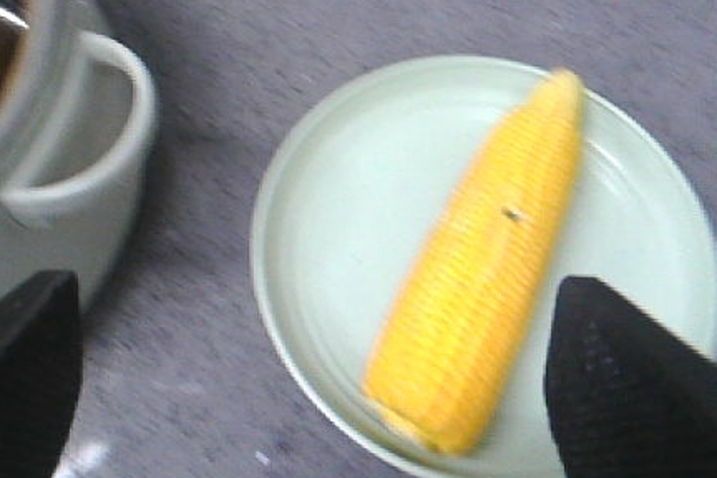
the corn located at column 448, row 341 z distance from camera (mm):
313
the corn located at column 448, row 341 - width (mm):
47
the green plate located at column 357, row 186 to the corn located at column 448, row 341 straight line (mm):
102
